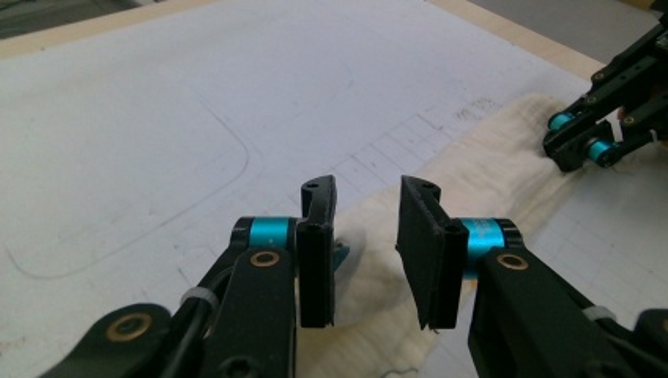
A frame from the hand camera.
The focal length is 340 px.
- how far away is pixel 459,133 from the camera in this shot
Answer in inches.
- 11.2 inches
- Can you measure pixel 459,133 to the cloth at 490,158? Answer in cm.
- 4.6 centimeters
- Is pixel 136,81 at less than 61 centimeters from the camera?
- yep
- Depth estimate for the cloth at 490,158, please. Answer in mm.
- 247 millimeters
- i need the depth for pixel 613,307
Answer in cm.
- 20.0 centimeters
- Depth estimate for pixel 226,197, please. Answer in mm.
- 220 millimeters
